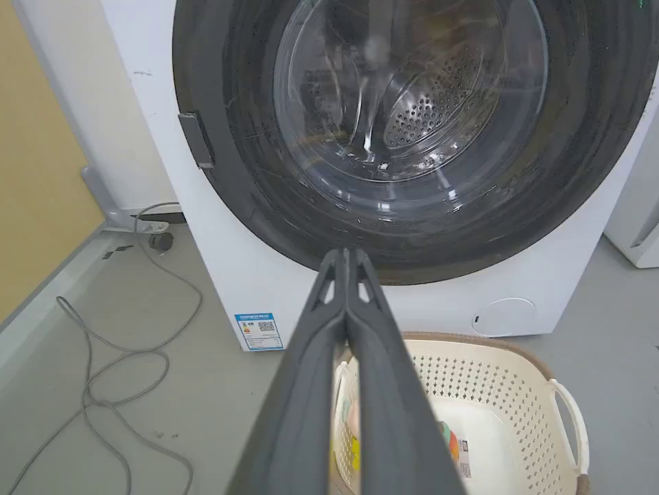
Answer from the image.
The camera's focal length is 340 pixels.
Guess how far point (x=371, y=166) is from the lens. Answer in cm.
Somewhere near 46.3 cm.
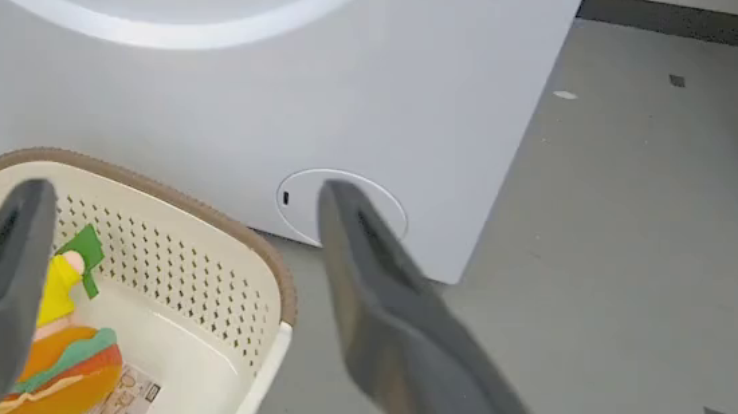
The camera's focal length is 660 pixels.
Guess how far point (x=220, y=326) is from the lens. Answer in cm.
Somewhere near 56.6 cm.
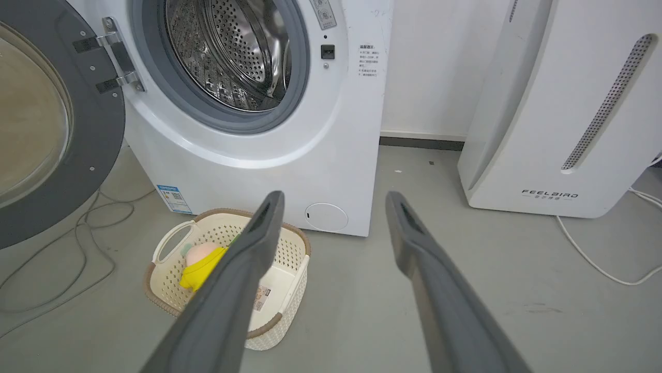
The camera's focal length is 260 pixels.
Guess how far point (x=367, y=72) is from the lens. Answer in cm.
Somewhere near 40.4 cm.
